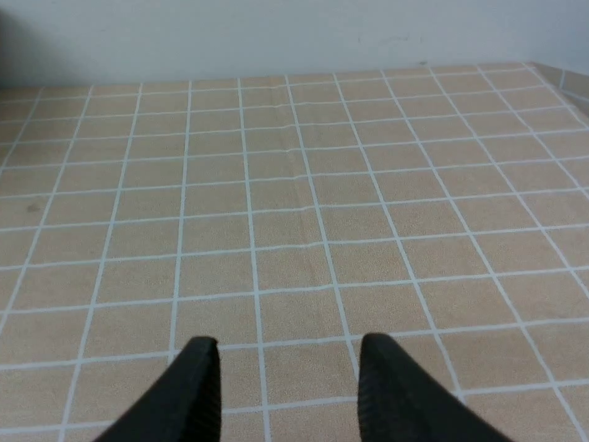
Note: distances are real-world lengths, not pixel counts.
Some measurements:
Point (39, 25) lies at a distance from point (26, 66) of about 0.04 m.
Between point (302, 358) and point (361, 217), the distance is 0.13 m.
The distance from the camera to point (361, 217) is 0.38 m.
